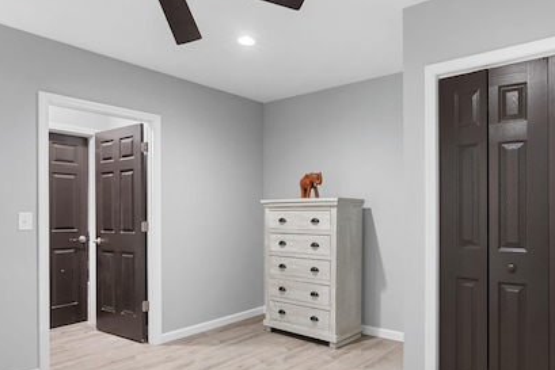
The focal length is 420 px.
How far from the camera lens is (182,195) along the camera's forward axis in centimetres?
430

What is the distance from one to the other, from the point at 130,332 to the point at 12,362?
1.11 meters

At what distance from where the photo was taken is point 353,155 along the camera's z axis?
4.27m

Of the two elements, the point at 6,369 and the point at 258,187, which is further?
the point at 258,187

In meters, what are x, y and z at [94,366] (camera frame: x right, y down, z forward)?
(-1.41, 1.43, 3.49)

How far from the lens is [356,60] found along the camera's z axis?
3.66 metres

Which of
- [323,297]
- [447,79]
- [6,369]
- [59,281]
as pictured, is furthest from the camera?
[59,281]

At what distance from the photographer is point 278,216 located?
4.19m

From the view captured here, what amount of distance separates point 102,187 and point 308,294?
2.39 metres

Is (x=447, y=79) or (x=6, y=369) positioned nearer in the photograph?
(x=447, y=79)

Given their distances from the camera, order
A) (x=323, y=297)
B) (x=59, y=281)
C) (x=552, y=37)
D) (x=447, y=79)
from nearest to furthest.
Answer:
(x=552, y=37)
(x=447, y=79)
(x=323, y=297)
(x=59, y=281)

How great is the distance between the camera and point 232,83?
14.6 feet

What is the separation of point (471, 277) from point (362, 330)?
2.00 metres

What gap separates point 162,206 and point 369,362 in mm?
2331

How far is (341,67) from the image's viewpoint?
12.6 feet

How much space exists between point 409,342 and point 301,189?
201 cm

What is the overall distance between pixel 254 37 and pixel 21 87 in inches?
66.0

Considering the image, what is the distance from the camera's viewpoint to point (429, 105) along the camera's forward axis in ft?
8.13

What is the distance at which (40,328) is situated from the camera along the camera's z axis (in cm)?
333

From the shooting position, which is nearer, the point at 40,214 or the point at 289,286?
the point at 40,214

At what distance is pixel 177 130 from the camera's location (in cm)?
428

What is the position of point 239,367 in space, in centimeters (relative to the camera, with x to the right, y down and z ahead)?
(-28, 142, 328)

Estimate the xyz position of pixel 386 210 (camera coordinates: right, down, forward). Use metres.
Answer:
(1.05, 0.25, 3.99)
